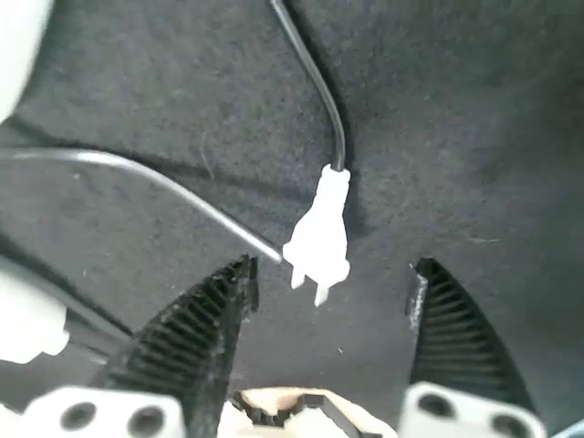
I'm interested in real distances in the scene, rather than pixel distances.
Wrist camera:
- What's the straight distance from the spot at 214,303 over to the spot at 225,44? Answer in a sentence.
- From the spot at 214,303 to the spot at 225,44 it is 2.8 inches.
- Estimate how far from the lens the spot at 214,303 is. Answer in a sentence.
- The camera is separated from the spot at 214,303 by 4.2 inches.
- Estimate how far from the lens the spot at 498,72 is. Answer in a sentence.
- From where the picture was taken, the spot at 498,72 is about 4.6 inches away.
- Depth estimate for the spot at 53,49, please. Answer in a sentence.
- The distance between the camera and the spot at 53,49 comes out to 4.7 inches.
- Please estimate how far the spot at 344,395 lies from the spot at 53,49. Answer in a sentence.
- The spot at 344,395 and the spot at 53,49 sit about 8.8 inches from each other.
- Which is farther from the spot the photo was taken from, the spot at 344,395 or the spot at 397,222? Answer in a sentence.
- Between the spot at 344,395 and the spot at 397,222, the greater distance from the camera belongs to the spot at 344,395.
- Along the viewing direction, how far away is the spot at 455,95? Answer in a sentence.
- The estimated depth of the spot at 455,95 from the camera is 4.8 inches.
- Does the spot at 225,44 fall at a range of less than 2 inches from the camera? Reply YES or NO.
- NO.
